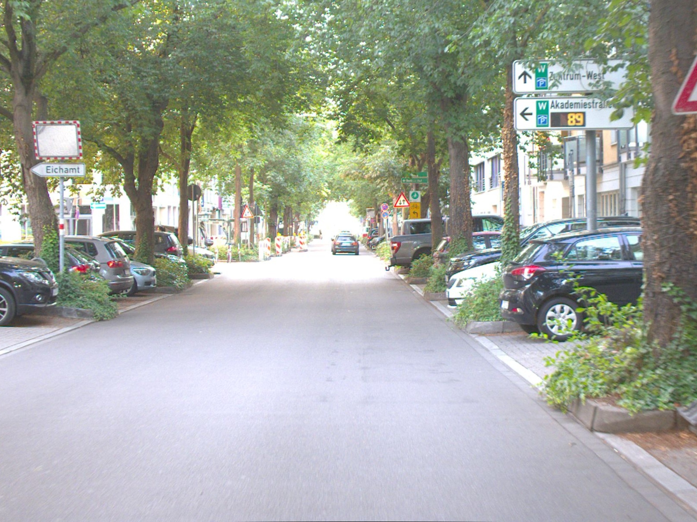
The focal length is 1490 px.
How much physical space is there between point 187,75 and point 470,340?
1774cm

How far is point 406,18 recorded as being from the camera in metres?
22.3

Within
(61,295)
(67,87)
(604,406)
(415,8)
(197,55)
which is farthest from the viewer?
(197,55)

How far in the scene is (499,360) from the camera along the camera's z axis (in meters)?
18.1

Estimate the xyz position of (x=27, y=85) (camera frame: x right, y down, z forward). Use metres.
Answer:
(-7.02, -3.81, 32.67)

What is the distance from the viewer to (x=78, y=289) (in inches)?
1106

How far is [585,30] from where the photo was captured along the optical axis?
21113 millimetres

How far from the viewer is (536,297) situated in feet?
67.0

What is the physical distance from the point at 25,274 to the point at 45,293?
1.65 feet

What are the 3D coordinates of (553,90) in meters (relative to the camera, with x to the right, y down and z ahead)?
(3.09, -2.55, 22.50)

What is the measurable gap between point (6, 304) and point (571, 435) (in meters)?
16.4

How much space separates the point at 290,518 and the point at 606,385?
467cm

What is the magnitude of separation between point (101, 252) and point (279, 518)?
26.5 m

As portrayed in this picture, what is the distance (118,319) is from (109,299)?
88 cm

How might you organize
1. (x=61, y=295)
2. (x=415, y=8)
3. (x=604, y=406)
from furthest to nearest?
(x=61, y=295) → (x=415, y=8) → (x=604, y=406)

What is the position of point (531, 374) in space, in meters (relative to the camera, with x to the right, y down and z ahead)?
(2.00, 1.24, 16.33)

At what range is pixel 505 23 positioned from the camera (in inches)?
865

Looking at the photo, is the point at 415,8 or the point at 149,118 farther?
the point at 149,118

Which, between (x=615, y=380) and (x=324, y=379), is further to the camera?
(x=324, y=379)

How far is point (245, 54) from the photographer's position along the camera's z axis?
1460 inches

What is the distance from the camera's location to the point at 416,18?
22.2 metres

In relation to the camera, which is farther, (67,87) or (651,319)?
(67,87)

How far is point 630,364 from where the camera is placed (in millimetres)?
11825
